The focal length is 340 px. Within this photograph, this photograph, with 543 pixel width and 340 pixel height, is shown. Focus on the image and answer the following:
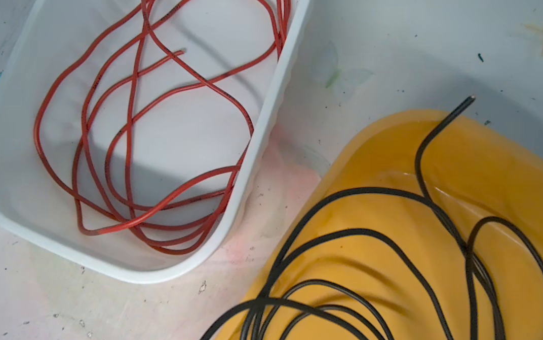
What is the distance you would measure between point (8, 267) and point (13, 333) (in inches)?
1.75

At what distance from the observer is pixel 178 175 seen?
0.249m

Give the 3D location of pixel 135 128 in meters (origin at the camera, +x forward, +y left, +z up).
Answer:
(0.262, 0.103, 0.029)

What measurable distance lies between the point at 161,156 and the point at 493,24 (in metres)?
0.255

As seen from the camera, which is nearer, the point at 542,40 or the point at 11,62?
the point at 11,62

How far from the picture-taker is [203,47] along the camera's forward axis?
26.9 cm

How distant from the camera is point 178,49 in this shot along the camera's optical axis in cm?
27.2

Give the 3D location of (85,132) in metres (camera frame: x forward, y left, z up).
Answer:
(0.262, 0.141, 0.026)

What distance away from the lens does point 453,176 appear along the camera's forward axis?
0.664ft

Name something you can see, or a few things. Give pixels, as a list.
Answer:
- cables [169, 239]
- black wire [356, 191]

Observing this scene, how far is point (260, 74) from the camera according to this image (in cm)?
25.7

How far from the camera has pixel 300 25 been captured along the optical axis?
0.621ft

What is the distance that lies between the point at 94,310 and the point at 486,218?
0.859ft

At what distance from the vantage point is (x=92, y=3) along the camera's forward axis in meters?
0.250

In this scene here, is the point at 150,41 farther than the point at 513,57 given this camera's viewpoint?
Yes

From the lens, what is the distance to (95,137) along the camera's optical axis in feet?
0.868

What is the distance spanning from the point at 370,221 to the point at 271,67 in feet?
0.412

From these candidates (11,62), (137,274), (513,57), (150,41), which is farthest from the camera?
(150,41)
